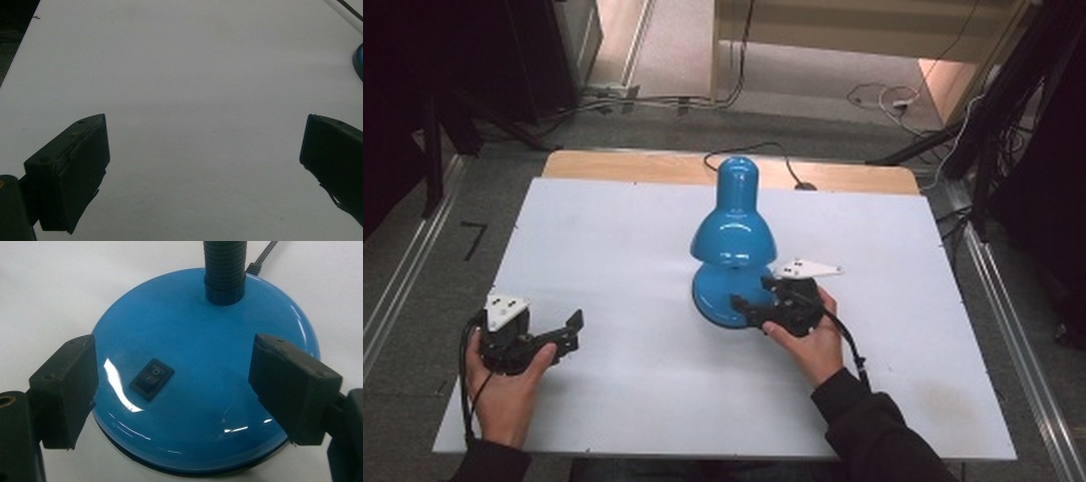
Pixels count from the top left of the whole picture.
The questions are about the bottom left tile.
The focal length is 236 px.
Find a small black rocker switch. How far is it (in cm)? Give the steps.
Location: (152, 378)
Opposite edges: (139, 394), (164, 364)
Span in the image = √((164 - 139)² + (394 - 364)²) = 39 px
Physical span ≈ 2.1 cm
Distance = focal length · physical span / span in the image = 236 · 2.1 / 39 = 12.7 cm
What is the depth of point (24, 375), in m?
0.179
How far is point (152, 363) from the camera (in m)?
0.131
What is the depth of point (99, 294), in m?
0.215
